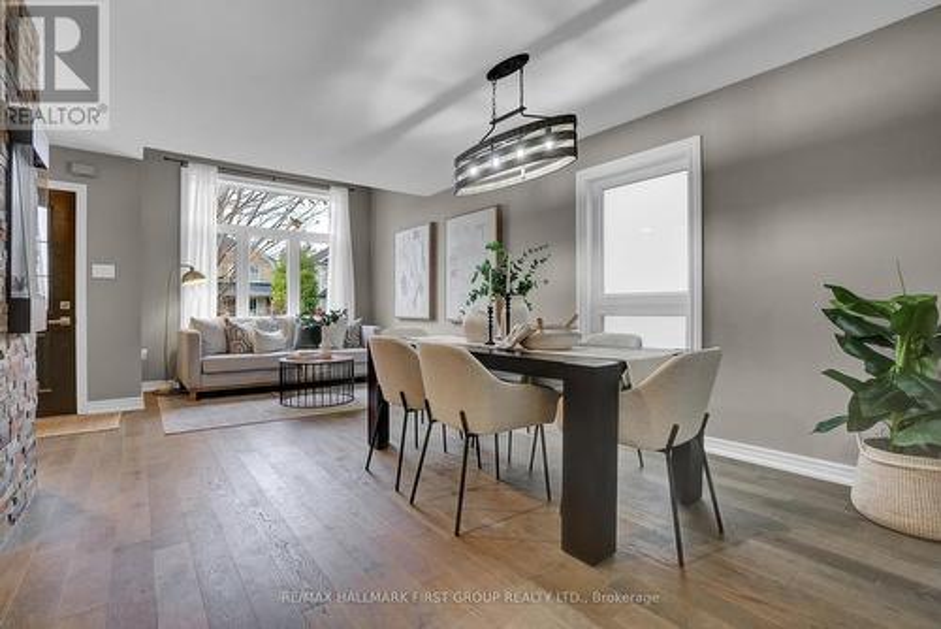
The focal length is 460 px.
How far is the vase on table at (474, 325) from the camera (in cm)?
281.8
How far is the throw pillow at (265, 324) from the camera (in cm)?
578.7
